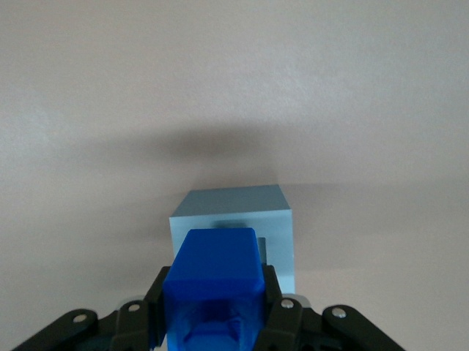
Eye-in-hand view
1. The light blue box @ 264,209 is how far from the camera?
21.4 cm
